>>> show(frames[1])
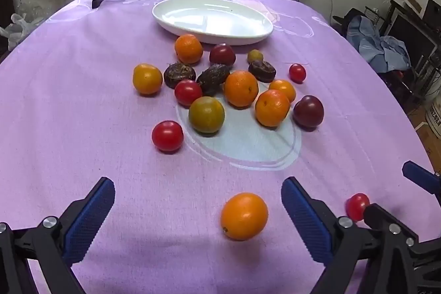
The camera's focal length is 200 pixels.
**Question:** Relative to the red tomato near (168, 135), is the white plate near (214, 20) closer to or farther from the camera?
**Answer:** farther

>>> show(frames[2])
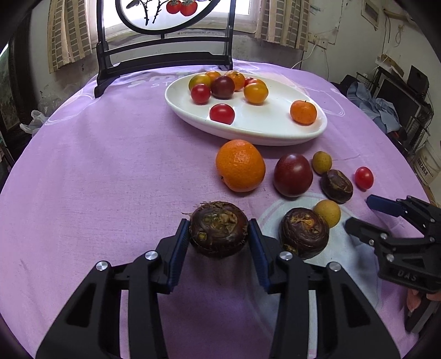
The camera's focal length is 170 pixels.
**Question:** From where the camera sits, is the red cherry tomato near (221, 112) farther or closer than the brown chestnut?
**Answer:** farther

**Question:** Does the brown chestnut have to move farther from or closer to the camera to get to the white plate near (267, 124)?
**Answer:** farther

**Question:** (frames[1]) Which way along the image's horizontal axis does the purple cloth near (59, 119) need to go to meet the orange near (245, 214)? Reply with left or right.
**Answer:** right

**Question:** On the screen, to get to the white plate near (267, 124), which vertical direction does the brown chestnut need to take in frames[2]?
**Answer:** up

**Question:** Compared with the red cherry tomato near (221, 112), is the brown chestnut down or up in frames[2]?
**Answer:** down

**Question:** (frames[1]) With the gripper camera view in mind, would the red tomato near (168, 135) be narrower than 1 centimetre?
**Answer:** No

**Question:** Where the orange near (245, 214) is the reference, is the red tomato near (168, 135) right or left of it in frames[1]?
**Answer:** left

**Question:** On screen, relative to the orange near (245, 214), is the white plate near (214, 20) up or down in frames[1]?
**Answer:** up

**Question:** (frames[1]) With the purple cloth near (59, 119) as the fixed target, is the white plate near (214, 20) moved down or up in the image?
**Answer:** down

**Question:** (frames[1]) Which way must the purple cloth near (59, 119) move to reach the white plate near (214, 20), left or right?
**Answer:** right

